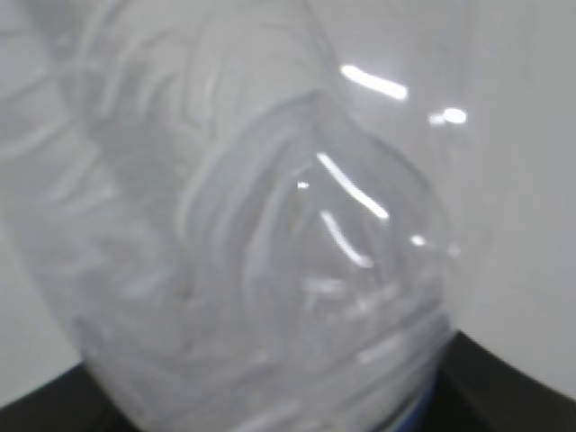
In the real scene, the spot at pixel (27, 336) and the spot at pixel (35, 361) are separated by 1.4 centimeters, point to point.
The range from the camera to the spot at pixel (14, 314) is 23.3 centimeters.
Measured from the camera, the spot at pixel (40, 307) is 24.8 centimeters away.
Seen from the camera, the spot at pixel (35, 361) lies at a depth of 23.7 centimeters.
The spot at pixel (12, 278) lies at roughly 23.6 centimeters from the camera.
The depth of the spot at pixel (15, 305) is 23.4 centimeters.
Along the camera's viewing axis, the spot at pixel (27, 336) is 23.7 centimeters out.
